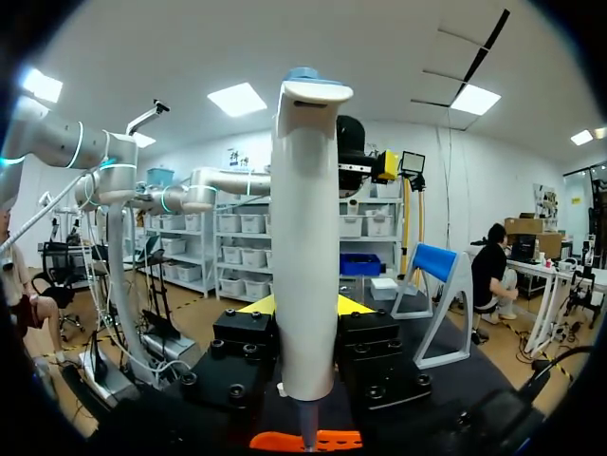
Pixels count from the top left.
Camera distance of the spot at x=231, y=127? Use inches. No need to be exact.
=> 113
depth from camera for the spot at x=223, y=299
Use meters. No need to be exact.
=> 2.50
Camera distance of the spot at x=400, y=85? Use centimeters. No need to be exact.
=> 170
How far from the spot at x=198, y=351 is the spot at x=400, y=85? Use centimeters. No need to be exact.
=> 305
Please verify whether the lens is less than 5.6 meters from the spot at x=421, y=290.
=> yes
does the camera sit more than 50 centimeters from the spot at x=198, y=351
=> yes
